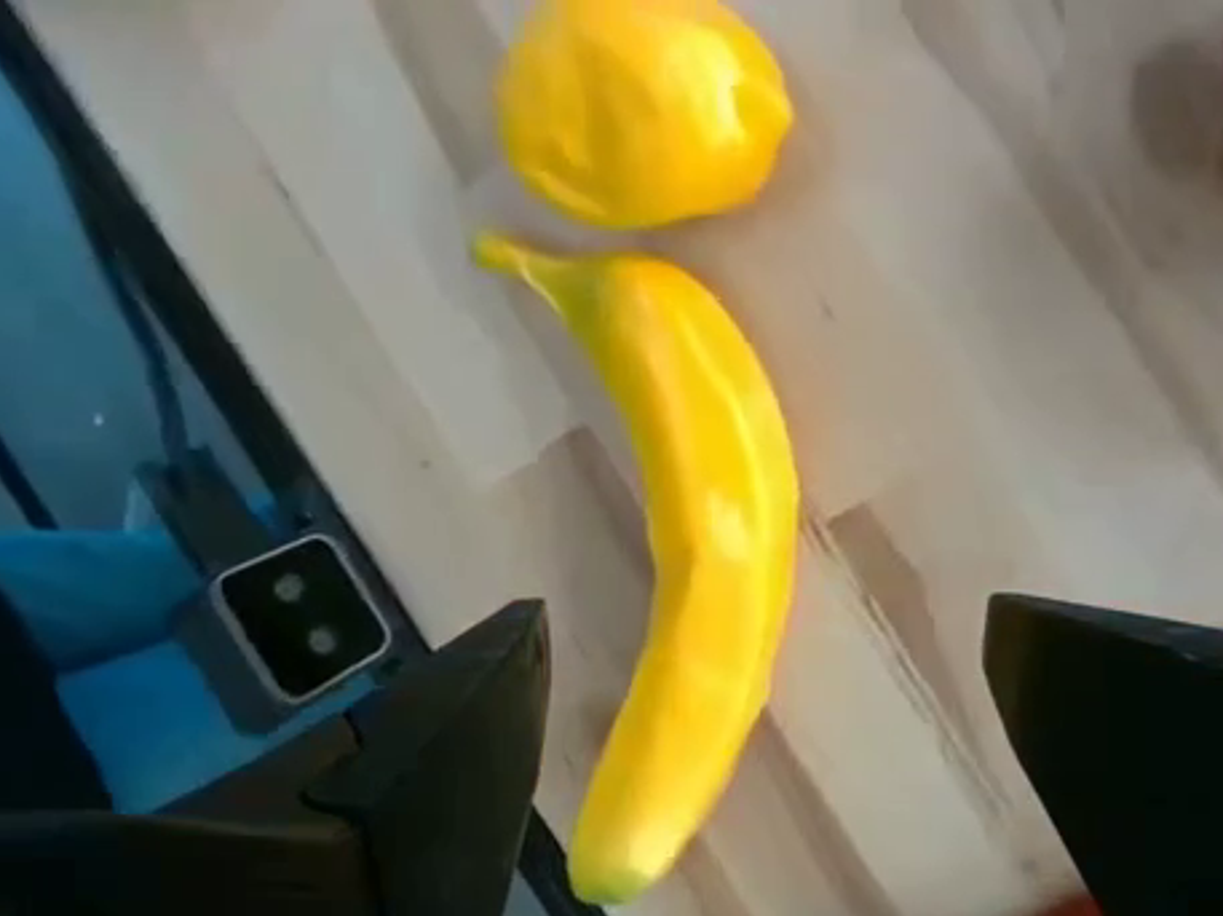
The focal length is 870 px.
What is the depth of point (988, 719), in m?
0.221
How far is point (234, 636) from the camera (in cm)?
23.8
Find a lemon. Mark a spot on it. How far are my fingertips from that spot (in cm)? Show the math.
Where the fingertips would meet: at (776, 631), depth ~ 10.9 cm
Lemon: at (632, 108), depth ~ 16.7 cm
Forward = object depth - fingertip depth = 16.7 - 10.9 = 5.8 cm
Right of the fingertips ~ -2.2 cm
Down from the fingertips ~ -9.1 cm
Total distance = sqrt(forward**2 + right**2 + down**2) = sqrt(5.8**2 + (-2.2)**2 + (-9.1)**2) = 11.0 cm
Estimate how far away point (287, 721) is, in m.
0.244
